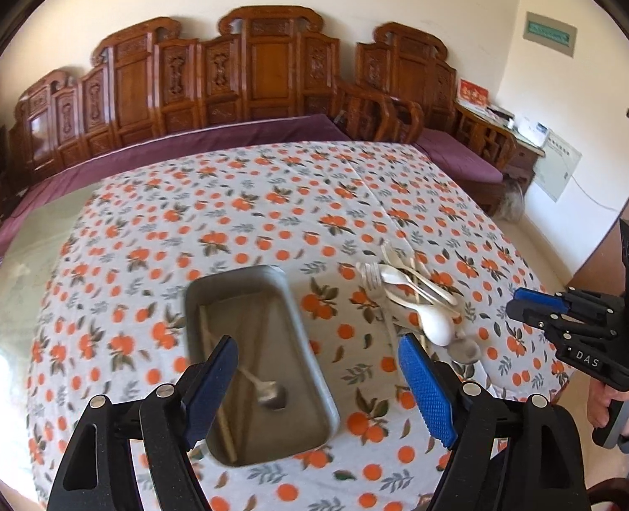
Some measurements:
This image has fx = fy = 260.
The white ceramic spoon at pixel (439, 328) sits 29.3 cm from the camera.
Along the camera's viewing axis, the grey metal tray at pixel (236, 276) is 29.8 cm out.
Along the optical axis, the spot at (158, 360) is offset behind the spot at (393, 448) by 4.4 cm.
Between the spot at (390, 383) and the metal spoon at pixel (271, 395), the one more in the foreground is the metal spoon at pixel (271, 395).
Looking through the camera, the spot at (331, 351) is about 28.9 cm away.
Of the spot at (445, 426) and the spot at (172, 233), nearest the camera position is the spot at (445, 426).
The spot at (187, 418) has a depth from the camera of 6.5 cm.
